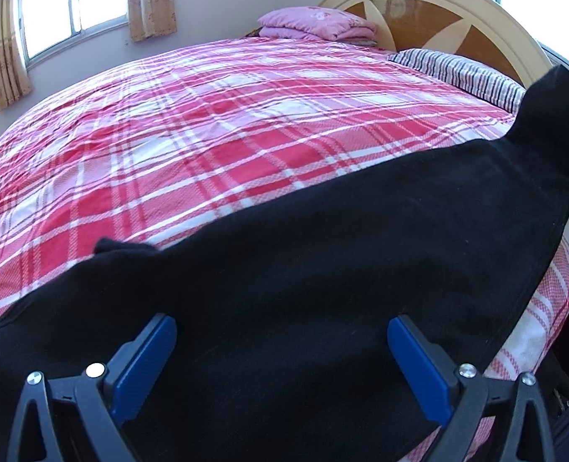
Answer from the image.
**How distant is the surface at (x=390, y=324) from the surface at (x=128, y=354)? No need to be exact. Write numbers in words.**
Eleven centimetres

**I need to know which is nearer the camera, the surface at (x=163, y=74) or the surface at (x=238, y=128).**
The surface at (x=238, y=128)

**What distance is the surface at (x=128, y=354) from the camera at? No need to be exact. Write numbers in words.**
Seven centimetres

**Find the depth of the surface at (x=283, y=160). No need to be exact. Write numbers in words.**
Twenty centimetres

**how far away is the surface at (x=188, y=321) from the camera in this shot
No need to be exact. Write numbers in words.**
Ten centimetres

